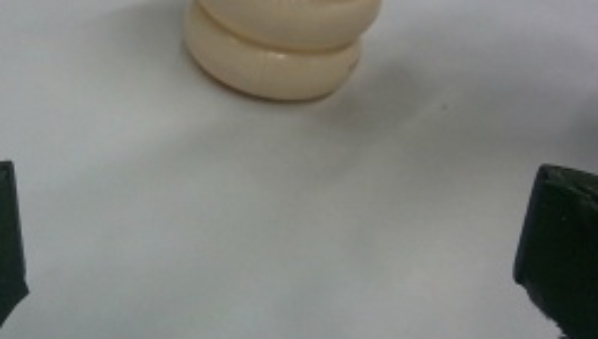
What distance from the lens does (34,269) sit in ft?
0.575

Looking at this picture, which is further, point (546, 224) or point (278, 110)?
point (278, 110)

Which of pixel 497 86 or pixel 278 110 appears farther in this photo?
pixel 497 86

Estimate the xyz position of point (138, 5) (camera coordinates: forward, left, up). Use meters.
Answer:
(0.319, 0.103, 0.105)

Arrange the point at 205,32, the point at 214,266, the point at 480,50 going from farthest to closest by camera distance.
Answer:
the point at 480,50
the point at 205,32
the point at 214,266

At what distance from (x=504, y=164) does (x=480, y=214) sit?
0.159 ft

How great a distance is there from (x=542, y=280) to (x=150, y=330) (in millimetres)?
129

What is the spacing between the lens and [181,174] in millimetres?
228

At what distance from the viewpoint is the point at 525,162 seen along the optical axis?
304 mm

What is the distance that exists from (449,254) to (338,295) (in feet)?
0.199

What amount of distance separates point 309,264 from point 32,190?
0.118m

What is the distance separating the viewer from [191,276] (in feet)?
0.634

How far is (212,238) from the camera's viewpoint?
208 millimetres

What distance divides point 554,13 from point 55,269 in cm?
46.0

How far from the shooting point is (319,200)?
0.787ft

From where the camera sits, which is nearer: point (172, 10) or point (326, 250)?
point (326, 250)

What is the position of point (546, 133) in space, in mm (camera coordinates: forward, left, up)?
(332, -145, 21)

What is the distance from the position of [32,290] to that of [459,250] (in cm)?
17.9

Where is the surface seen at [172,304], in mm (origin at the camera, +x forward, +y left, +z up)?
(183, 46, -49)

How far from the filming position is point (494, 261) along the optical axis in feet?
0.798

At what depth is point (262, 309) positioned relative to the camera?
7.56 inches

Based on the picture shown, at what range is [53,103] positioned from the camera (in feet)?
0.777

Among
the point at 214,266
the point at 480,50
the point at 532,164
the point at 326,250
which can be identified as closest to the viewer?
the point at 214,266
